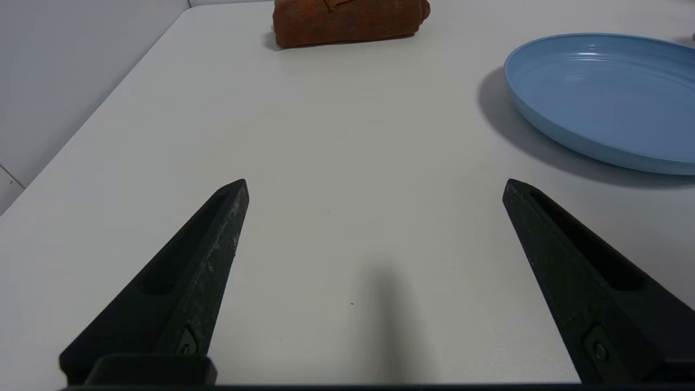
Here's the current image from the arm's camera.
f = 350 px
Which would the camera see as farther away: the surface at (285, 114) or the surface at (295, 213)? surface at (285, 114)
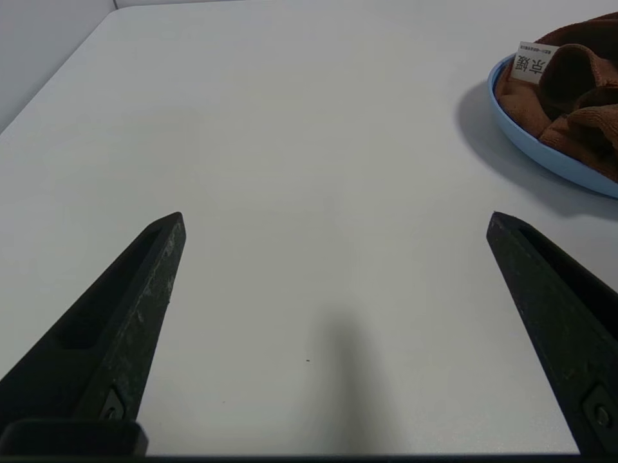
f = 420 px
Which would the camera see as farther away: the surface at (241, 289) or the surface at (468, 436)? surface at (241, 289)
